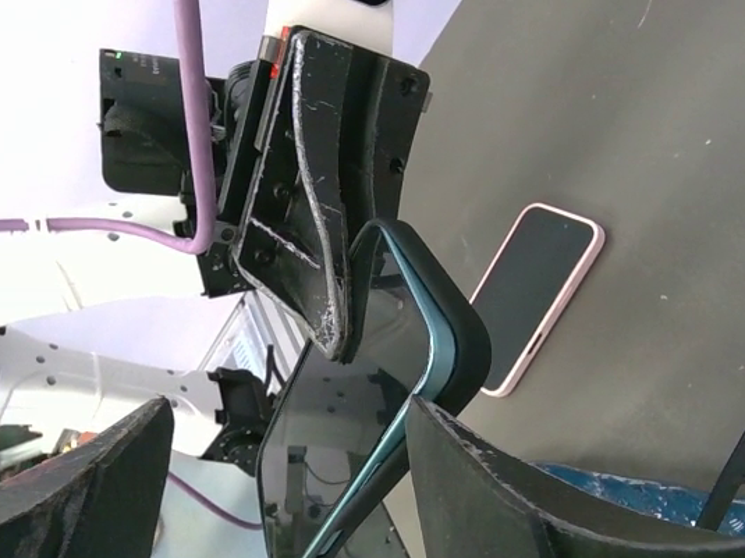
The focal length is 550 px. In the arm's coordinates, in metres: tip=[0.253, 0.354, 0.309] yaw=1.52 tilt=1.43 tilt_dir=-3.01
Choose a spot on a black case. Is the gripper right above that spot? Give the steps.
Black case: at (468, 340)
Spot straight below the gripper: (370, 430)
Offset right in the image ≈ 0.042 m
Offset up in the image ≈ 0.013 m
Image right, in the arm's axes = (cos(yaw), sin(yaw)) = (cos(1.52), sin(1.52)) = (0.051, 0.999)
Image up, in the arm's axes = (-sin(yaw), cos(yaw)) = (-0.999, 0.051)
Move = offset right · image right + offset up · image up = 0.042 · (0.051, 0.999) + 0.013 · (-0.999, 0.051) = (-0.011, 0.043) m
New position = tip + move = (0.253, 0.354) + (-0.011, 0.043) = (0.242, 0.397) m
Length of the move = √((-0.011)² + 0.043²) = 0.044 m
Lined up (within 0.02 m)? 0.044 ≥ 0.02, so no
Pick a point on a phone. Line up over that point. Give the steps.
Phone: at (291, 415)
Spot straight below the gripper: (370, 430)
Offset right in the image ≈ -0.065 m
Offset up in the image ≈ 0.027 m
Image right, in the arm's axes = (cos(yaw), sin(yaw)) = (cos(1.52), sin(1.52)) = (0.051, 0.999)
Image up, in the arm's axes = (-sin(yaw), cos(yaw)) = (-0.999, 0.051)
Move = offset right · image right + offset up · image up = -0.065 · (0.051, 0.999) + 0.027 · (-0.999, 0.051) = (-0.030, -0.064) m
New position = tip + move = (0.253, 0.354) + (-0.030, -0.064) = (0.223, 0.290) m
Length of the move = √((-0.030)² + (-0.064)²) = 0.071 m
Already lined up (within 0.02 m)? 0.071 ≥ 0.02, so no
